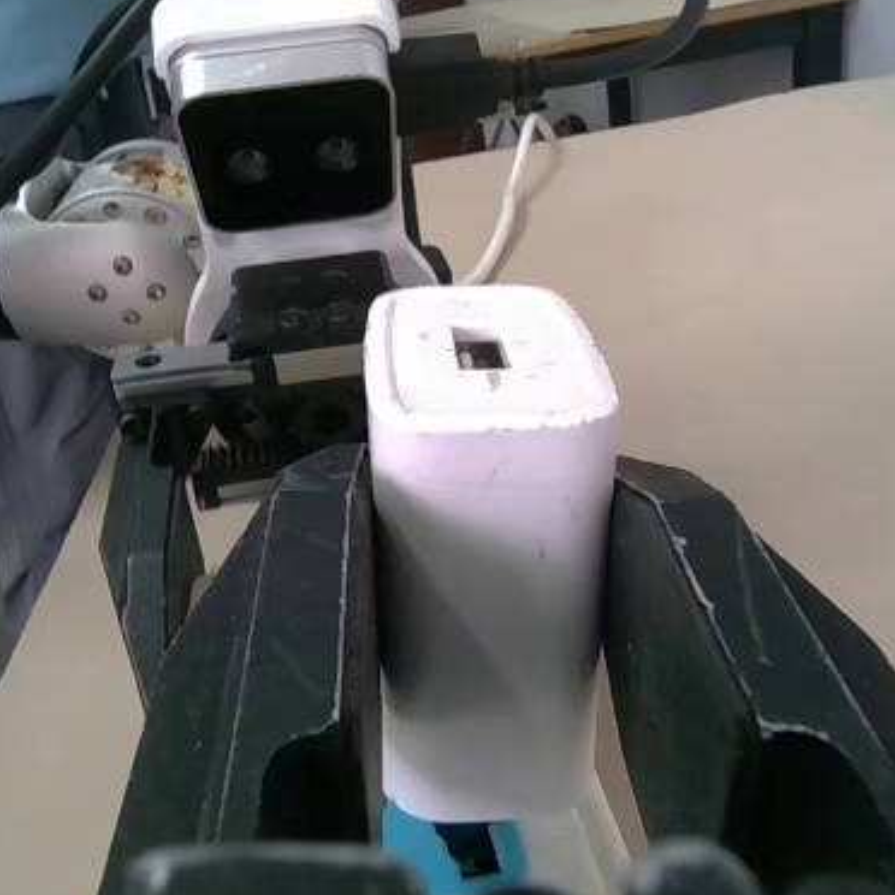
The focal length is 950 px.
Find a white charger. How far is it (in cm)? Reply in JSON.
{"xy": [494, 402], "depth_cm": 8.1}
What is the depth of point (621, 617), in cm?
8.4
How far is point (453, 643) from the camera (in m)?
0.088
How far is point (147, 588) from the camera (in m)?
0.156
